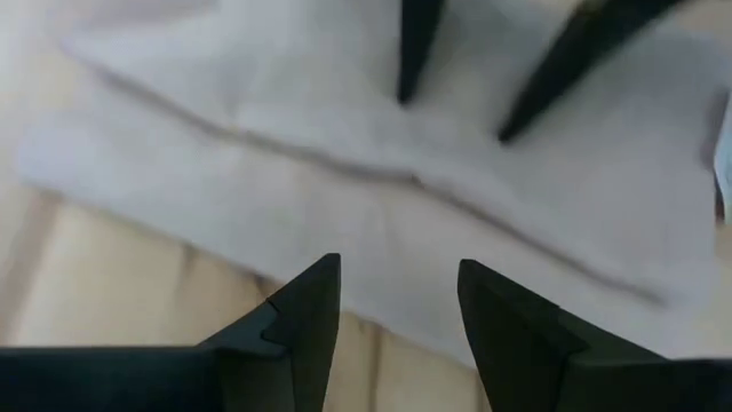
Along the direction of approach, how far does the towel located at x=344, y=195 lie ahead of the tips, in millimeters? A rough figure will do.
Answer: 37 mm.
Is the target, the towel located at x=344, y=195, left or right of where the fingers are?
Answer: Left.
